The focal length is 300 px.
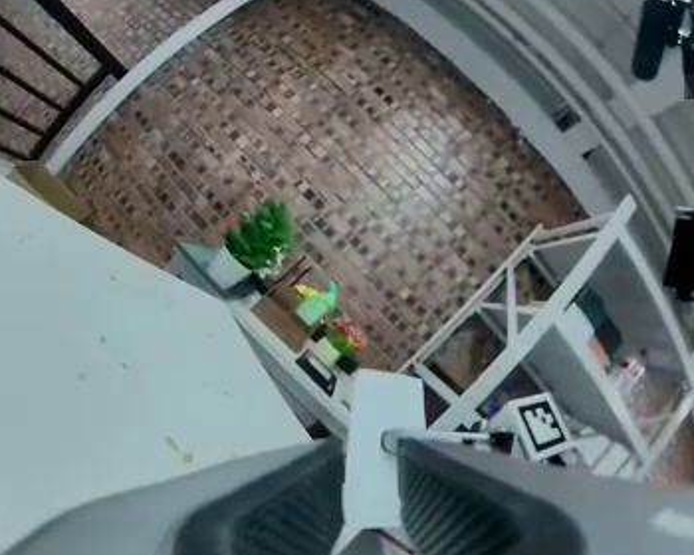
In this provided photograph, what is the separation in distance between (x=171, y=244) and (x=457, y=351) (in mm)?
1540

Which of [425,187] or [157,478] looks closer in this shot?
[157,478]

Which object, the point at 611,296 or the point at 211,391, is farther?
the point at 611,296

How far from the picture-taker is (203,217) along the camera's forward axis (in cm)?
141.1

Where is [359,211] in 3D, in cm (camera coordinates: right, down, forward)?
(6.2, -32.5, 144.0)

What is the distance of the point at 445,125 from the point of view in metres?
1.48

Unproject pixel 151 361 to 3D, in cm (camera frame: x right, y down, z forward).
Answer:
(-26.0, 10.9, 34.9)

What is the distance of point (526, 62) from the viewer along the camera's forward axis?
1480 mm

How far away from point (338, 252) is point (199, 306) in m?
0.88

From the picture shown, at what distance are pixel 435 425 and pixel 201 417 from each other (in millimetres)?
673

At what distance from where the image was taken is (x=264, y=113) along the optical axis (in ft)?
4.74

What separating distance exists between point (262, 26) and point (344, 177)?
1108 millimetres

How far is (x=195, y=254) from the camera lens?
0.80 meters

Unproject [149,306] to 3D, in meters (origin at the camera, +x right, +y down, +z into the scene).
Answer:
(-0.326, 0.044, 0.444)

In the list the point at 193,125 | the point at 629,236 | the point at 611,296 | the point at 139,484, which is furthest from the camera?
the point at 193,125

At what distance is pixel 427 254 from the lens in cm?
144.3

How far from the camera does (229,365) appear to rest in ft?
1.70

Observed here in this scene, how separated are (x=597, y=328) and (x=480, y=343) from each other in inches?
24.90

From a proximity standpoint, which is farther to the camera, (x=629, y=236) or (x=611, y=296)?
(x=611, y=296)

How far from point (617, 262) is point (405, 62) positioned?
1.48 m

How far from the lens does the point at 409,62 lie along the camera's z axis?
148.5cm

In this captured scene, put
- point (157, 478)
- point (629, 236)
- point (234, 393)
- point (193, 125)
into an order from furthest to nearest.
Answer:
1. point (193, 125)
2. point (629, 236)
3. point (234, 393)
4. point (157, 478)

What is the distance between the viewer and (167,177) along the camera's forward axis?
1.41 m
